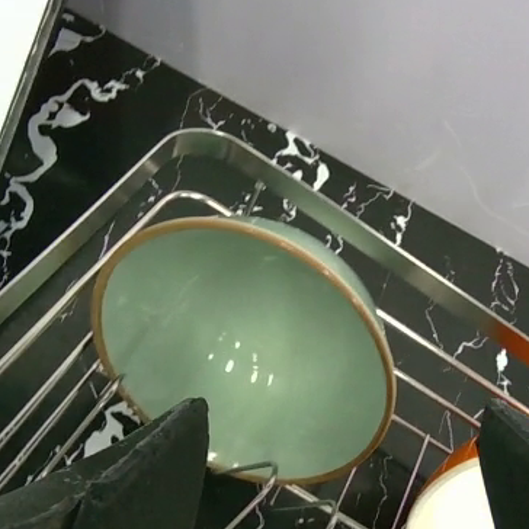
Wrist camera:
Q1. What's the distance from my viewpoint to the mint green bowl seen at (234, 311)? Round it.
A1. 9 inches

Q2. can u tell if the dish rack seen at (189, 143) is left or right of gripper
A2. Left

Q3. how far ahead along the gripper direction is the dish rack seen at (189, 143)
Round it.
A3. 10 inches

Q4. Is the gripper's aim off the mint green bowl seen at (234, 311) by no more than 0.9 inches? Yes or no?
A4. No

